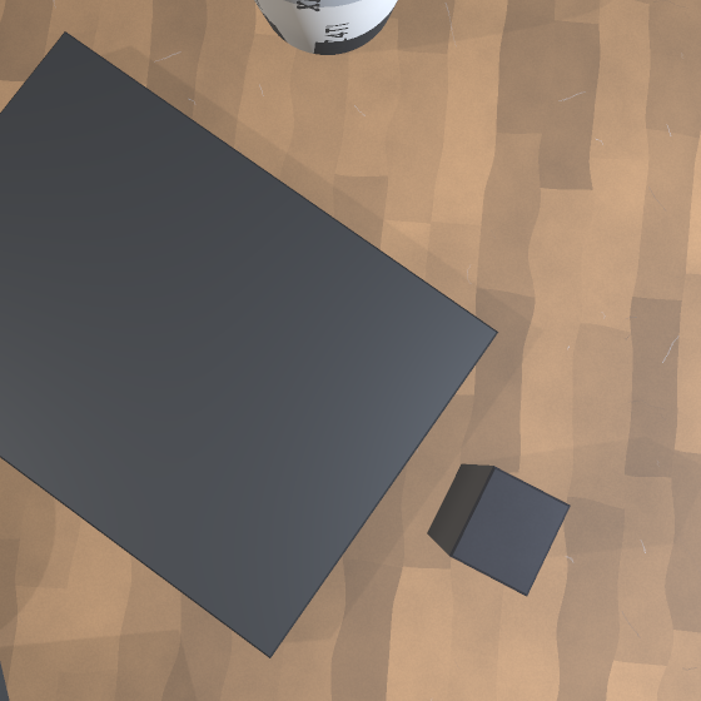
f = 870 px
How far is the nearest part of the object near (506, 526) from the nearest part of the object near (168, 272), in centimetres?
2.0 cm.
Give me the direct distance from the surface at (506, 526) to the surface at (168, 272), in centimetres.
16.2 cm.
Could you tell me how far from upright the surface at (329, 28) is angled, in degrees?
9°.
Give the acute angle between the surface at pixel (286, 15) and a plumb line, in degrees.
9°.
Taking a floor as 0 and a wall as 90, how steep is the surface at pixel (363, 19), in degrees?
81°.
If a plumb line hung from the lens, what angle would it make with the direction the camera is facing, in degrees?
7°.
